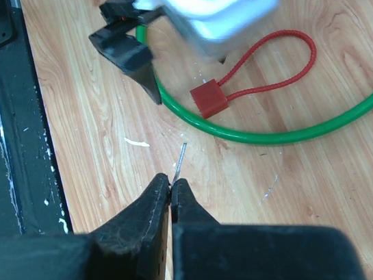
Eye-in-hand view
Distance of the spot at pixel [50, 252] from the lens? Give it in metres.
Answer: Maybe 0.032m.
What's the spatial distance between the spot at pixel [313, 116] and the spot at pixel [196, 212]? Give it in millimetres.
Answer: Around 247mm.
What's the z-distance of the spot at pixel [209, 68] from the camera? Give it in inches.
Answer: Depth: 13.4in.
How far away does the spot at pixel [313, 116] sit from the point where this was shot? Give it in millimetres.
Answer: The camera is 303mm from the spot at pixel [313, 116].
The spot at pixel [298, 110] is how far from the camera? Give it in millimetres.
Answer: I'd estimate 308mm.
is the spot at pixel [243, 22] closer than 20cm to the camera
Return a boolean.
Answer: True
